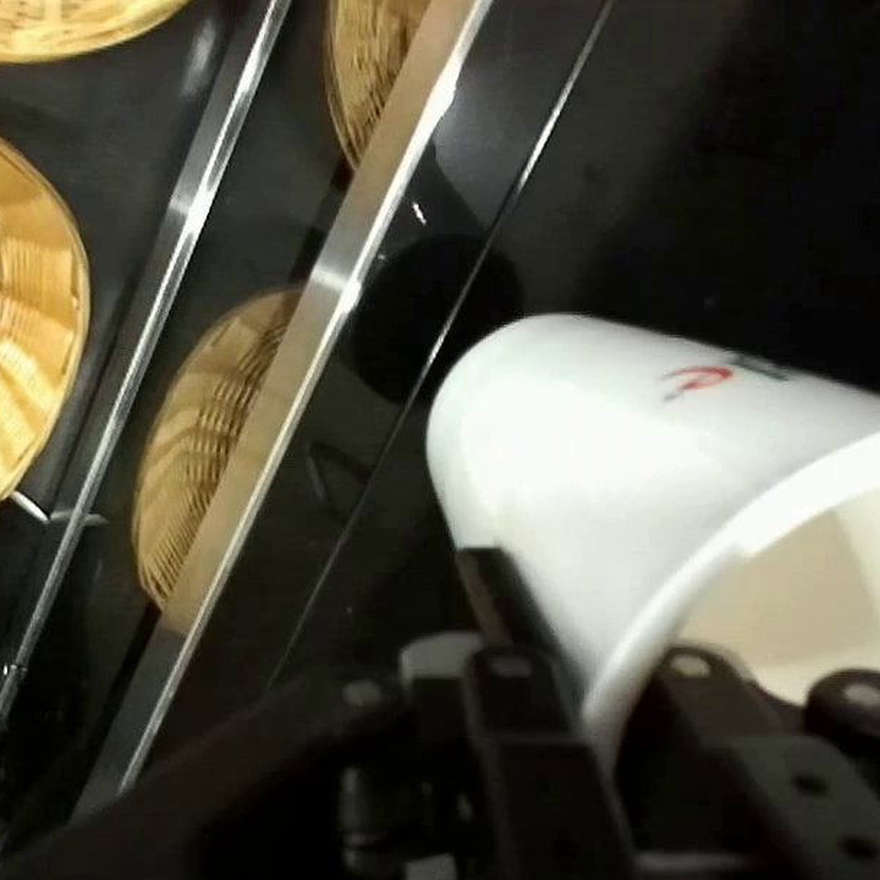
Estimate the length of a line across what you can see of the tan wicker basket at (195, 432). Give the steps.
Real span ≈ 15.6 cm
Opposite edges: (138, 571), (250, 301)
Apparent span = √((250 - 138)² + (571 - 301)²) = 292 px
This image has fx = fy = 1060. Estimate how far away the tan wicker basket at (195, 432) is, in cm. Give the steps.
Depth = focal length · real span / apparent span = 1060 · 15.6 / 292 = 56.6 cm
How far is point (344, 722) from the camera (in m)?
0.113
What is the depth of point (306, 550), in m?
0.303
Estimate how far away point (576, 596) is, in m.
0.142
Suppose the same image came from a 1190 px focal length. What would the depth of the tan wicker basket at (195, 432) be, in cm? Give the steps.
Depth = focal length · real span / apparent span = 1190 · 15.6 / 292 = 63.6 cm
